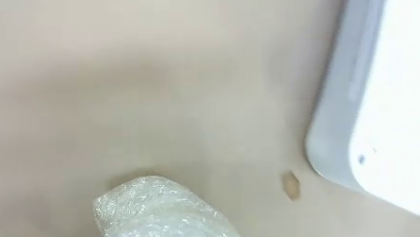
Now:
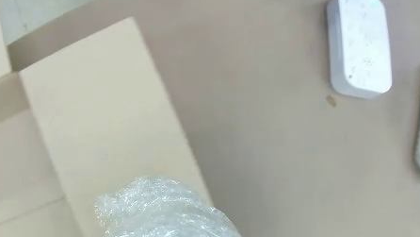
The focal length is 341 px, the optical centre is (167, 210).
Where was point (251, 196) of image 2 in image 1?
out of view
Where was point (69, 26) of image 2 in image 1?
out of view
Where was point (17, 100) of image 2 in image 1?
out of view
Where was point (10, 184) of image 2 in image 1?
out of view
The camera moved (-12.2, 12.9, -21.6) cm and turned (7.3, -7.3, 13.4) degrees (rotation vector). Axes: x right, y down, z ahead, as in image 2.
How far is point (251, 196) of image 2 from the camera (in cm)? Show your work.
Match in image 1: out of view, so can't triangulate
Depth by eye ≈ 40.6 cm
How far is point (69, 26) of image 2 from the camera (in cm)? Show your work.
Match in image 1: out of view, so can't triangulate
Depth by eye ≈ 38.4 cm
